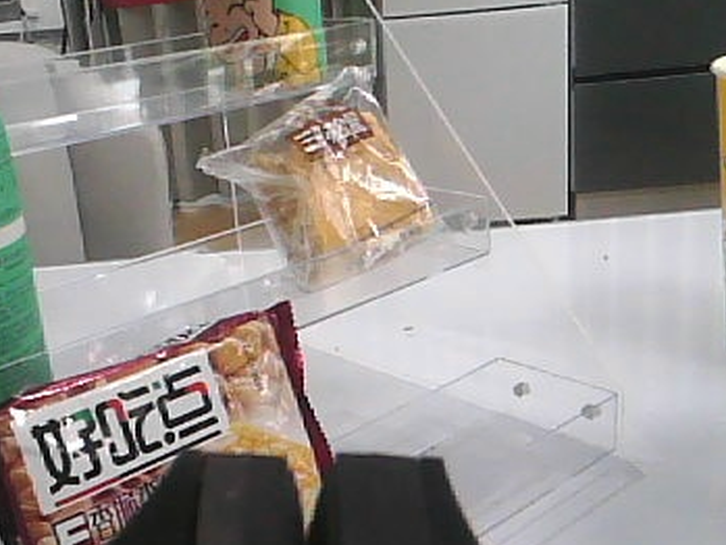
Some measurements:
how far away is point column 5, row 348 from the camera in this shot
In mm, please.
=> I'd say 384 mm.
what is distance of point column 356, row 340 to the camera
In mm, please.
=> The depth is 700 mm.
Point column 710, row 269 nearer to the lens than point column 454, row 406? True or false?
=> False.
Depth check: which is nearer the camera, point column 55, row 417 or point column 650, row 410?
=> Point column 55, row 417 is closer to the camera.
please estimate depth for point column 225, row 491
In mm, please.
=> Roughly 103 mm.
